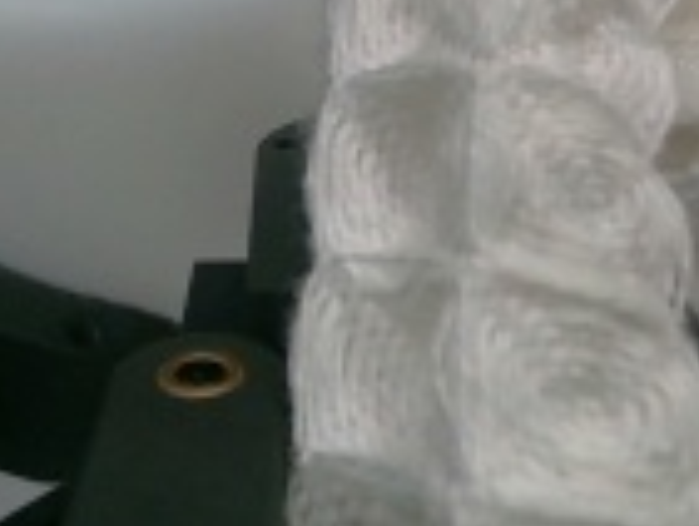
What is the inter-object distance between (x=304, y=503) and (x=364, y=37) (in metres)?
0.03

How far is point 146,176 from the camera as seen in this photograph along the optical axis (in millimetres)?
135

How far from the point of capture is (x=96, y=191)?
0.14 m

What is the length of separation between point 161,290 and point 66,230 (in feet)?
0.05

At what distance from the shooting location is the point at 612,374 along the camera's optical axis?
0.221ft

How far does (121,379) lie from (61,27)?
0.07 meters

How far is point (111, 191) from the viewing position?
138 millimetres

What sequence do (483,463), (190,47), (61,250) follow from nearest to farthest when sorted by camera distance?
1. (483,463)
2. (190,47)
3. (61,250)

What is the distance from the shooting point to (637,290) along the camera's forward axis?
70 mm

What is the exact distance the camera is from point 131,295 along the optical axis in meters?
0.15

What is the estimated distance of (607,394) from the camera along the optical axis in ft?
0.22

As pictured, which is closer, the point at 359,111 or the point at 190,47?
the point at 359,111

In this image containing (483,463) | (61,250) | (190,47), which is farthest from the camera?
(61,250)

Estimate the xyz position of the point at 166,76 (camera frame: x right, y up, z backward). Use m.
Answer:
(-0.022, 0.022, -0.126)

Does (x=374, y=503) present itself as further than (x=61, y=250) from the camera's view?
No

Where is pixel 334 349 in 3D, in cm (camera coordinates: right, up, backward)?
(-0.1, -0.6, -7.2)

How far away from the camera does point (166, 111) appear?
0.417 ft

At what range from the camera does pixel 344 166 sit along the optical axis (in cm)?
7.6

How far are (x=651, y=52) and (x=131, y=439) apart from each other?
4.7 centimetres

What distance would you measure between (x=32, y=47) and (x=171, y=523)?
0.08 meters

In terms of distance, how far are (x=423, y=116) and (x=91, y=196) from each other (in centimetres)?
7.4

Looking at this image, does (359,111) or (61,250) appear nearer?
(359,111)

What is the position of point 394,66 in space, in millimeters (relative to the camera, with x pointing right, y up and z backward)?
(3, 14, -76)
